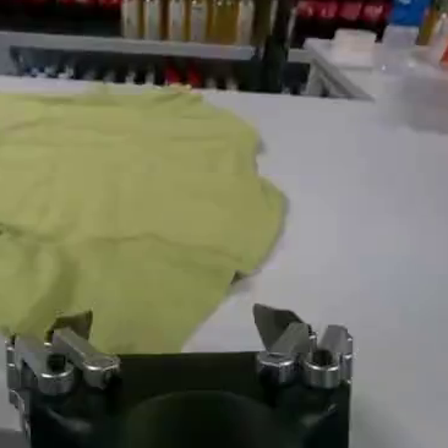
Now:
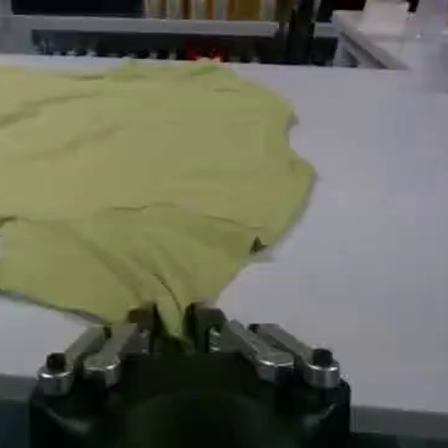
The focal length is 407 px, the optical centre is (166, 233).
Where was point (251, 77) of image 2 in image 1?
[221, 104]
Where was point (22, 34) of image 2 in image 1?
[0, 50]
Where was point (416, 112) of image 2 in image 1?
[378, 144]
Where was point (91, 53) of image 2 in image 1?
[69, 71]
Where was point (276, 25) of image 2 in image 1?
[251, 49]
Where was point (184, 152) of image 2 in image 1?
[148, 182]
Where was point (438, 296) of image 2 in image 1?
[388, 337]
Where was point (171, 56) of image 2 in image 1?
[149, 78]
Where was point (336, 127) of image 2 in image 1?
[300, 159]
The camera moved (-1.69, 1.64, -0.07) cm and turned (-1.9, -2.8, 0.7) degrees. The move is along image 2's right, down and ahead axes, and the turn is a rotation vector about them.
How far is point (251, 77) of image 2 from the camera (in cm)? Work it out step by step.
Same point in image 1: (221, 104)
Lens distortion: small
Without the rotation = (221, 104) rotated by (1.9, 2.8, -0.7) degrees = (240, 87)
Shift in x = 240 − 251 = -11 px
Pixels from centre = 240 − 166 = 74 px
Depth = (focal length × move right − pixels from centre × move ahead) / shift = (407 × (-1.69) − 74 × (-0.07)) / (-11) = (-687.83 − (-5.18)) / (-11) = -682.65 / (-11) = 62.1 cm
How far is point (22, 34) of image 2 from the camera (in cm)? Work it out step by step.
Same point in image 1: (0, 50)
Lens distortion: small
Without the rotation = (0, 50) rotated by (1.9, 2.8, -0.7) degrees = (18, 39)
Shift in y = 39 − 34 = 5 px, too small to triangulate
Estimated depth ≈ 159.4 cm
